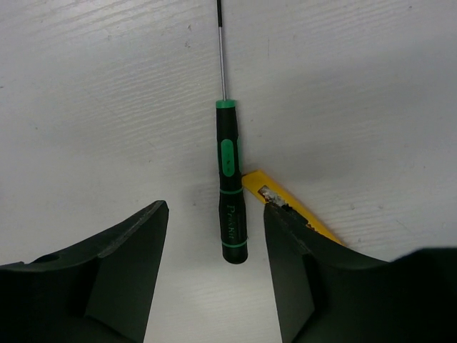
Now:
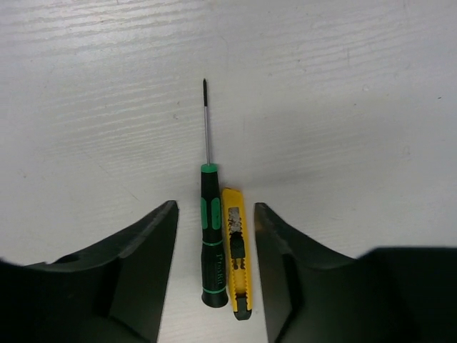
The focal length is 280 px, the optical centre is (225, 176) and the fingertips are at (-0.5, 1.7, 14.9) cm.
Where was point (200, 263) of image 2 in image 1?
[218, 216]
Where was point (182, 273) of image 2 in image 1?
[203, 234]
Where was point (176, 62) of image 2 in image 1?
out of view
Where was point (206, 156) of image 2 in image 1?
[222, 91]
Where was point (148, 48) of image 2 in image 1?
out of view
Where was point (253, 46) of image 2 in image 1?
out of view
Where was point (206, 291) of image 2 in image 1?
[225, 245]
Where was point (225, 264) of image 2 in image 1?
[245, 216]
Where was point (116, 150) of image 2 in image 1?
[126, 91]
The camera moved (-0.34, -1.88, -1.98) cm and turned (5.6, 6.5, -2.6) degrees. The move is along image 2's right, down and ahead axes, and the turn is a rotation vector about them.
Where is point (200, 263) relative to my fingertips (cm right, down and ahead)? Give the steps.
Match in image 1: (218, 216)
Lens distortion: small
With the camera's turn undone = (218, 216) rotated by (-5.6, -6.5, 2.6) degrees = (183, 244)
Shift in y = 244 - 263 = -19 px
Pixels from centre = 244 - 176 = 68 px
Depth = (focal length × move down - pixels from centre × move ahead) / shift = (280 × (-1.88) - 68 × (-1.98)) / (-19) = (-526.4 - (-134.64)) / (-19) = -391.76 / (-19) = 20.6 cm
Right of the camera = (x - centre x) × depth / focal length = (200 - 225) × 20.6 / 280 = -1.8 cm
Down from the camera = (y - centre y) × depth / focal length = (263 - 176) × 20.6 / 280 = 6.4 cm
Offset = (right, down, depth) - fingertips = (-1.8, 6.4, 20.6) - (-0.5, 1.7, 14.9) = (-1.3, 4.7, 5.7) cm
Would closing now pinch that exact spot? no
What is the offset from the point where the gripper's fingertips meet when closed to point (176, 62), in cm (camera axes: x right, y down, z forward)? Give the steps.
Match in image 1: out of view, so can't triangulate
Depth by eye ≈ 15.2 cm
Right of the camera = (x - centre x) × depth / focal length = (176 - 225) × 15.2 / 280 = -2.7 cm
Down from the camera = (y - centre y) × depth / focal length = (62 - 176) × 15.2 / 280 = -6.2 cm
Offset = (right, down, depth) - fingertips = (-2.7, -6.2, 15.2) - (-0.5, 1.7, 14.9) = (-2.2, -7.9, 0.3) cm
Would closing now pinch that exact spot? no
